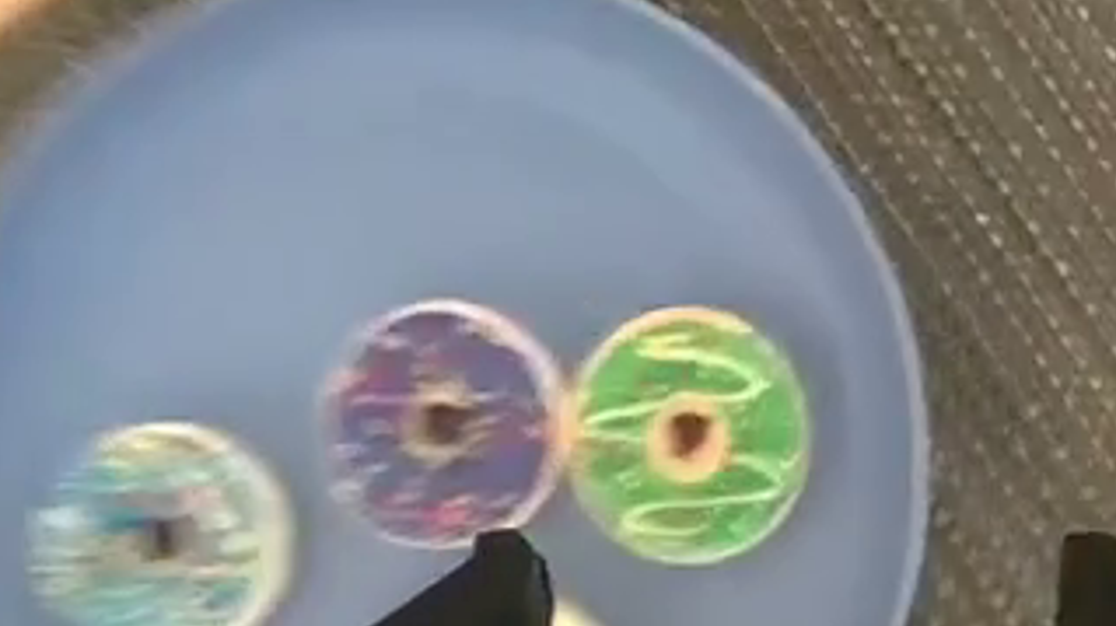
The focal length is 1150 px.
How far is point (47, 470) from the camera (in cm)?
22.7
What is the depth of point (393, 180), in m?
0.23
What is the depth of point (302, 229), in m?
0.23
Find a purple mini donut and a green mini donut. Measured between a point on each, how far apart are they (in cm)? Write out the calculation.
Purple mini donut: pixel (442, 386), depth ≈ 21.2 cm
Green mini donut: pixel (690, 445), depth ≈ 21.3 cm
Difference in the image plane ≈ 4.7 cm
Depth difference = 21.3 − 21.2 = 0.1 cm
Straight-line distance = √(difference in the image plane² + depth difference²) = √(4.7² + 0.1²) = 4.7 cm
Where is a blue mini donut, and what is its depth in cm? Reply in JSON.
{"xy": [162, 526], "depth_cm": 21.9}
